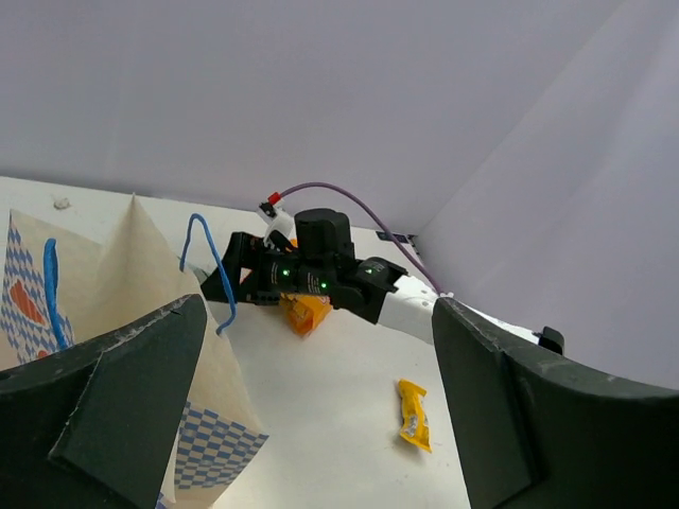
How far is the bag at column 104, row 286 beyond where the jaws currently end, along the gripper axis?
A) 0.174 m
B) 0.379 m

A

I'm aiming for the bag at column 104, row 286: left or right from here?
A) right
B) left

B

